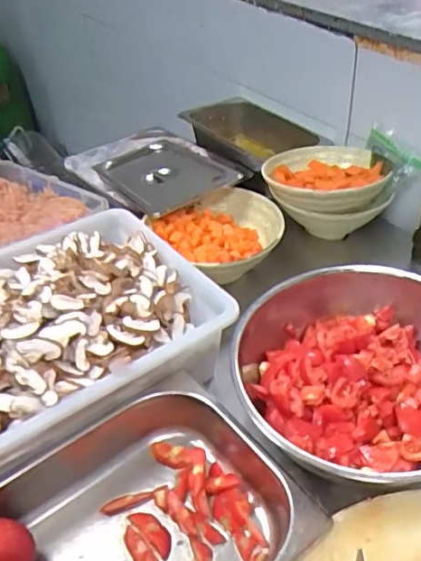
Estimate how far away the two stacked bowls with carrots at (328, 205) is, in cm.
97.0
